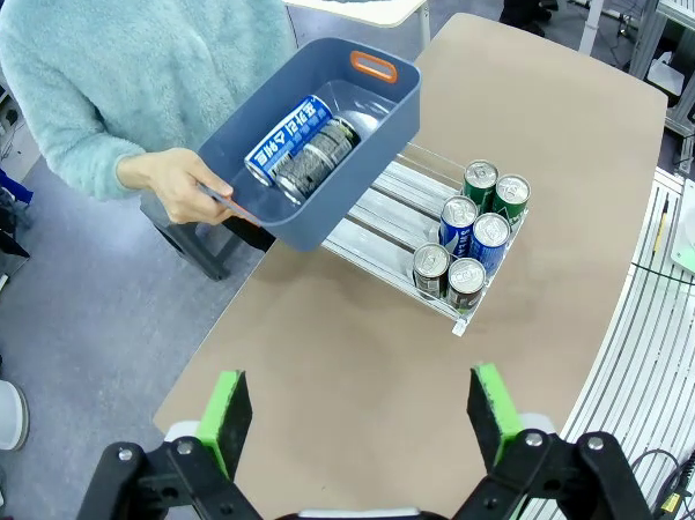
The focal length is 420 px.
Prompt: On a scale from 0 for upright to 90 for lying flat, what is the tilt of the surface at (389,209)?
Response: 89 degrees

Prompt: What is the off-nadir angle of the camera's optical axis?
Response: 25 degrees

